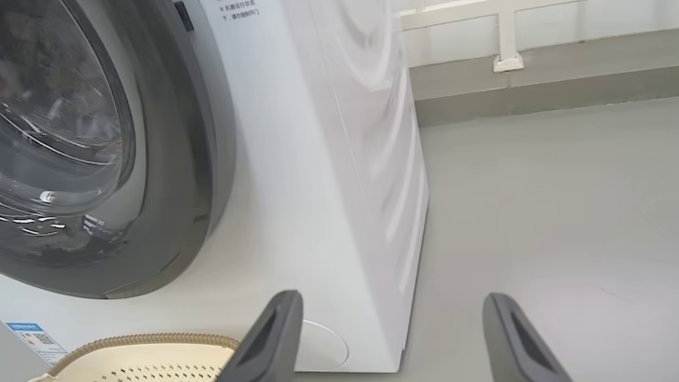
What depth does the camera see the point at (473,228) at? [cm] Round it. 75 centimetres.
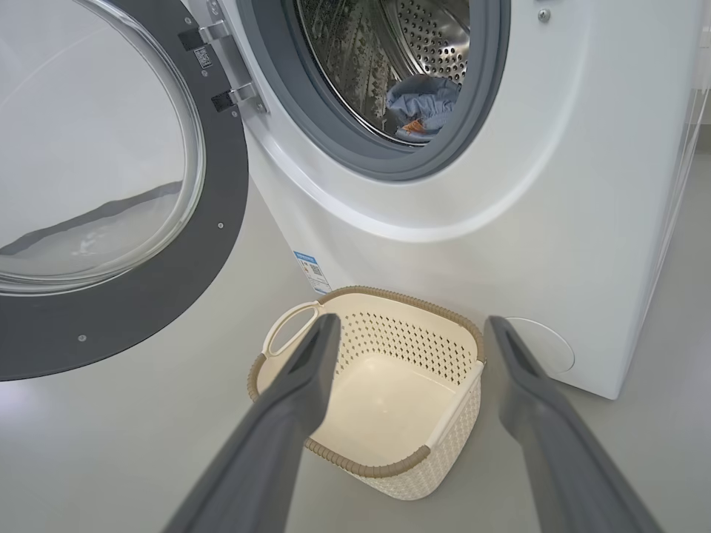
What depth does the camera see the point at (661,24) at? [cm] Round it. 18 centimetres.
